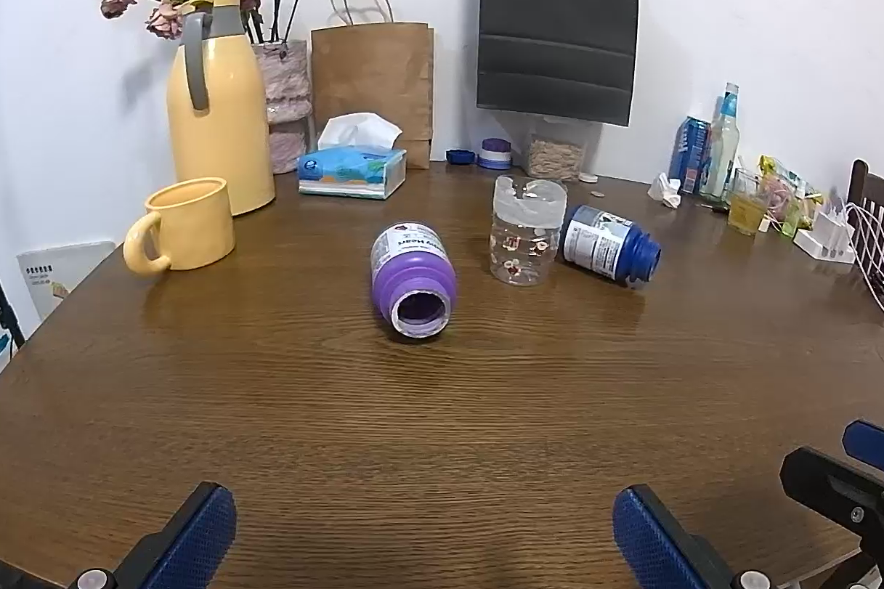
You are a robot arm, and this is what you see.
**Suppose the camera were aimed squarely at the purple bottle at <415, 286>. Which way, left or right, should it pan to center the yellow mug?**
left

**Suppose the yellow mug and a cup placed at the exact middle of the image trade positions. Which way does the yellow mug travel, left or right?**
right

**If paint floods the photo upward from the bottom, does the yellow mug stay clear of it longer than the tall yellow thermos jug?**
no

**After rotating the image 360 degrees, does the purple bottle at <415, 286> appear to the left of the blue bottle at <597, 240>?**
yes

